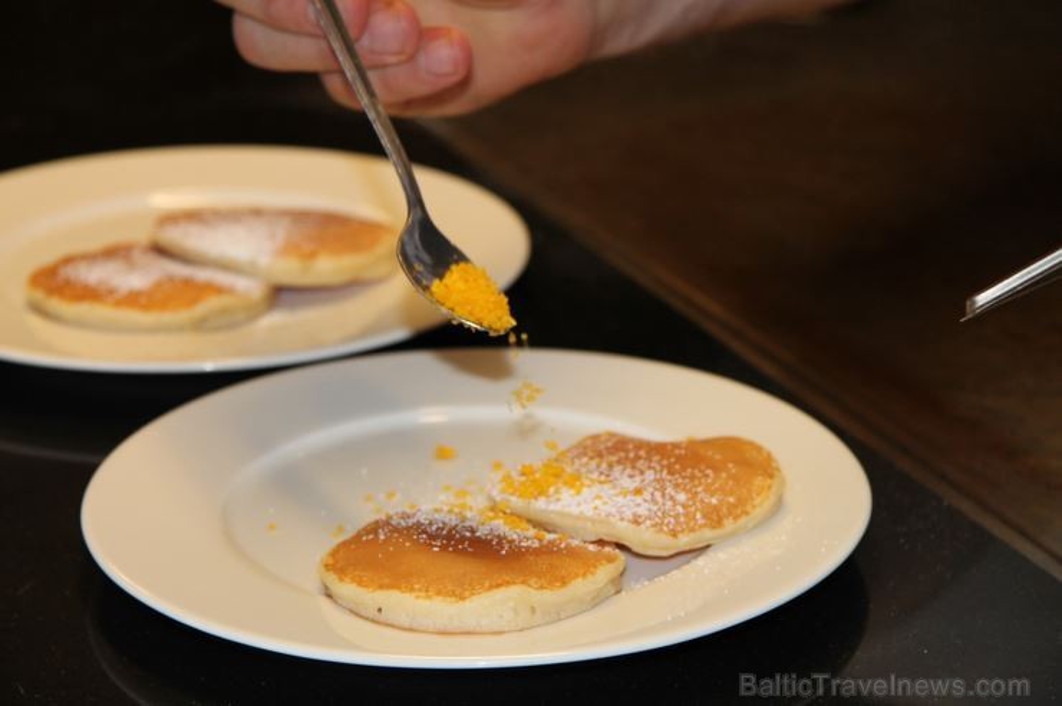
- distance camera to the surface at (x=741, y=558): 64.2 cm
- estimated 3D distance, the small pancake at (x=467, y=573) to the second white plate at (x=375, y=448): 12.6 cm
- depth to the small pancake at (x=467, y=573): 62.0 cm
- distance from camera to the pancake with powdered sugar at (x=280, y=243): 89.2 cm
- farther item, the second white plate at (x=375, y=448) vs the surface at (x=978, y=137): the surface at (x=978, y=137)
- the surface at (x=369, y=501) z-depth: 70.9 cm
- dist the pancake with powdered sugar at (x=280, y=243) to the surface at (x=369, y=501): 21.0 cm
- distance from camera to the surface at (x=79, y=457): 74.4 cm
